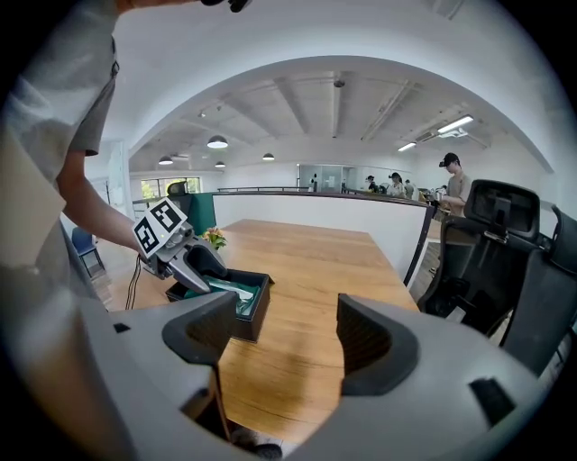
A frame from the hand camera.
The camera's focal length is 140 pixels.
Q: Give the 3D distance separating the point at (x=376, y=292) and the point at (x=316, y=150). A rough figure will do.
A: 6.5 m
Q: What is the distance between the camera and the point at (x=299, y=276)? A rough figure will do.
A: 0.5 m
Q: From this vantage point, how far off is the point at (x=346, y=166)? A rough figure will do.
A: 5.5 m
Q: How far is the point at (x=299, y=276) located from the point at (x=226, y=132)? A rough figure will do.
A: 6.0 m
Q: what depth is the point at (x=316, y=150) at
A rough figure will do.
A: 5.6 m
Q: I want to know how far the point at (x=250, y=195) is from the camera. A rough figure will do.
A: 1.1 m
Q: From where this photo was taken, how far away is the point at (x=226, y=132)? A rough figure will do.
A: 4.4 m
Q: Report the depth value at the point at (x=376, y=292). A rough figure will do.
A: 0.4 m
